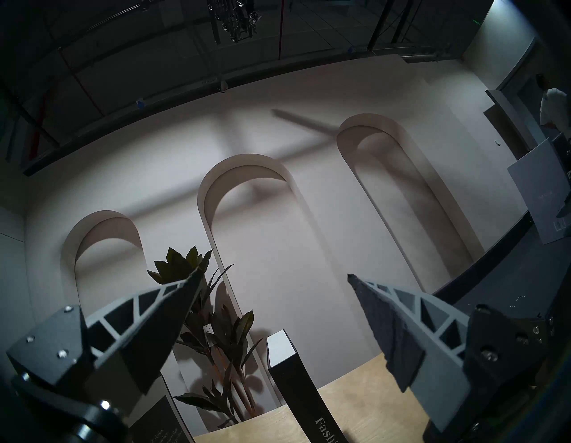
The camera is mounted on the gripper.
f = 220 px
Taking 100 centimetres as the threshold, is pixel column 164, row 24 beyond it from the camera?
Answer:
yes
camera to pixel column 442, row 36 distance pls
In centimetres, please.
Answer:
It's 297.6 centimetres away.
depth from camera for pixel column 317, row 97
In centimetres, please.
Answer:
Maybe 208.0 centimetres.
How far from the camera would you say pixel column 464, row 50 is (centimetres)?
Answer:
I'd estimate 284.9 centimetres.
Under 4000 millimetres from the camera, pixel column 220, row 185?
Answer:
yes
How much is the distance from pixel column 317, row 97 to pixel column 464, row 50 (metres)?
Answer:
roughly 3.552 metres
